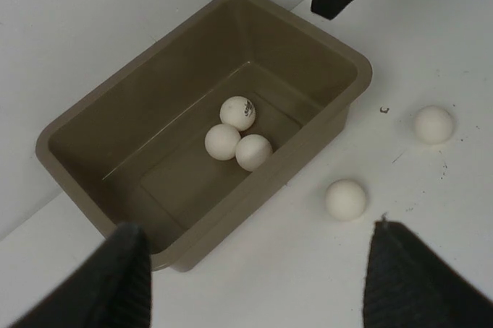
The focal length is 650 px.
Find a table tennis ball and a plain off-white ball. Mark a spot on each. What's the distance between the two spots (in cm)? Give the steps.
Table tennis ball: pixel (222, 137), depth ~ 69.5 cm
Plain off-white ball: pixel (434, 124), depth ~ 65.4 cm
Difference in the image plane ~ 21.4 cm
Depth difference = 69.5 - 65.4 = 4.1 cm
Straight-line distance = sqrt(difference in the image plane**2 + depth difference**2) = sqrt(21.4**2 + 4.1**2) = 21.8 cm
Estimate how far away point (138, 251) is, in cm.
10.4
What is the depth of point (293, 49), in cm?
72.3
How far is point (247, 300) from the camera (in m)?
0.614
